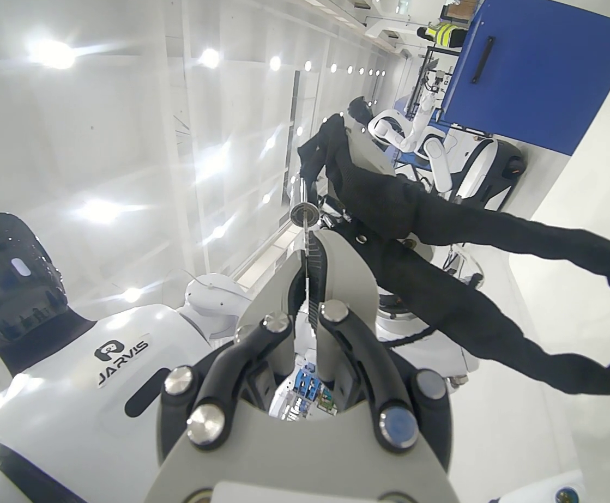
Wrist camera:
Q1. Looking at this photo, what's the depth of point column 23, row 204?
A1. 229.4cm

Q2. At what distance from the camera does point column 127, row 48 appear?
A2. 256.5cm

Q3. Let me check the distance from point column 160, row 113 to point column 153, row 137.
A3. 29.8cm

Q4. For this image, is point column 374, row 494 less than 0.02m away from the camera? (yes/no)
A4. No

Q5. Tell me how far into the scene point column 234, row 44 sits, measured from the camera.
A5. 354.0cm

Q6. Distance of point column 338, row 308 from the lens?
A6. 9.1cm

